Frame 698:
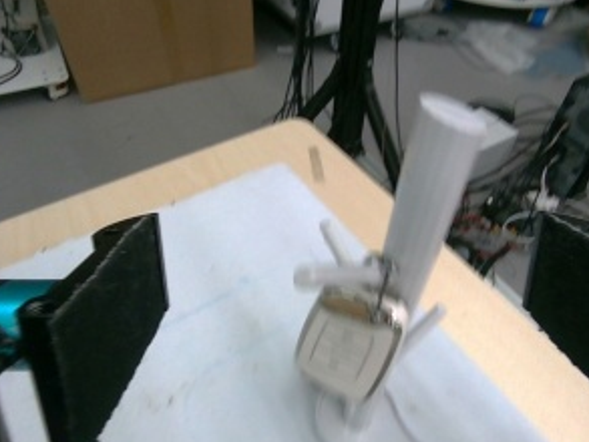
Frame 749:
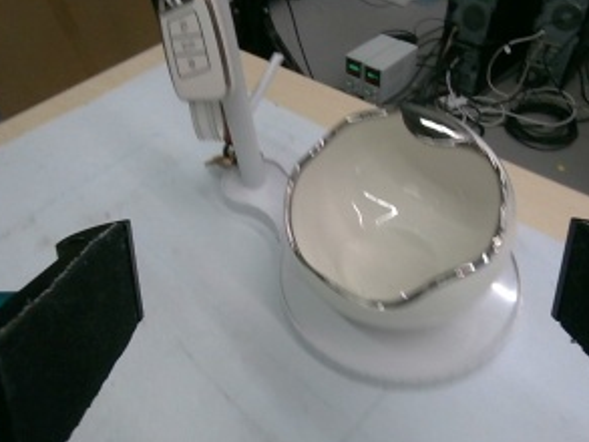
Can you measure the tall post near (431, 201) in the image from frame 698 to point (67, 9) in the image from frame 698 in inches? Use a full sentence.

The Euclidean distance from the tall post near (431, 201) in the image from frame 698 to point (67, 9) in the image from frame 698 measures 69.7 inches.

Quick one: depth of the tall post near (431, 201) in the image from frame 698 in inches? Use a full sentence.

From the lens, the tall post near (431, 201) in the image from frame 698 is about 5.2 inches away.

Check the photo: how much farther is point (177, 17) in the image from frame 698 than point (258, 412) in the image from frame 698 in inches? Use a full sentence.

The depth gap between point (258, 412) in the image from frame 698 and the farther point (177, 17) in the image from frame 698 is 55.0 inches.

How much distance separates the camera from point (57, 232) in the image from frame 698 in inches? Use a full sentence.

Along the camera's viewing axis, point (57, 232) in the image from frame 698 is 17.9 inches out.

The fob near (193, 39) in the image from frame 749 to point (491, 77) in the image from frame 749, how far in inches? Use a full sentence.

The estimated distance from point (491, 77) in the image from frame 749 to the fob near (193, 39) in the image from frame 749 is 59.9 inches.

